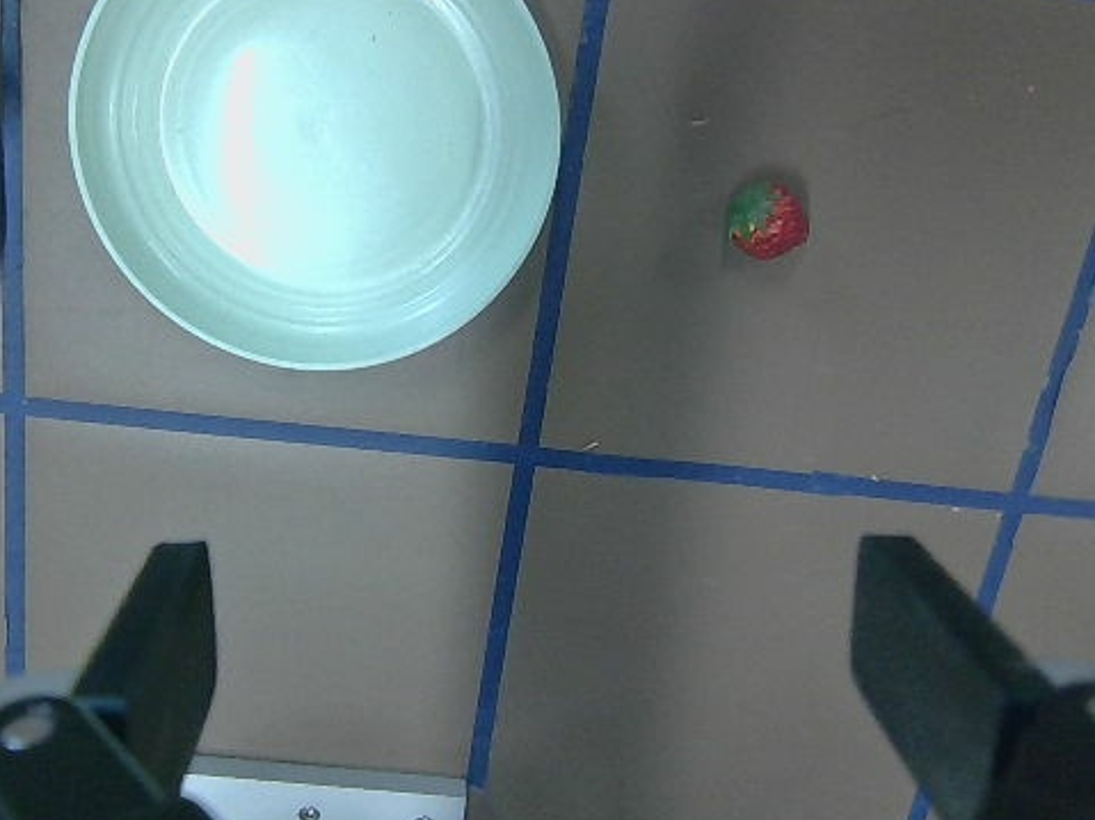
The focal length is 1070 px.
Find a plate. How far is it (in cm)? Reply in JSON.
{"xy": [316, 97], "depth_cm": 44.2}
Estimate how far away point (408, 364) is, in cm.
48.7
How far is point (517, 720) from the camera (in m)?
0.552
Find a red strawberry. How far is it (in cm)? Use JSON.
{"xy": [764, 213], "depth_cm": 44.0}
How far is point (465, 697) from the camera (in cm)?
54.7
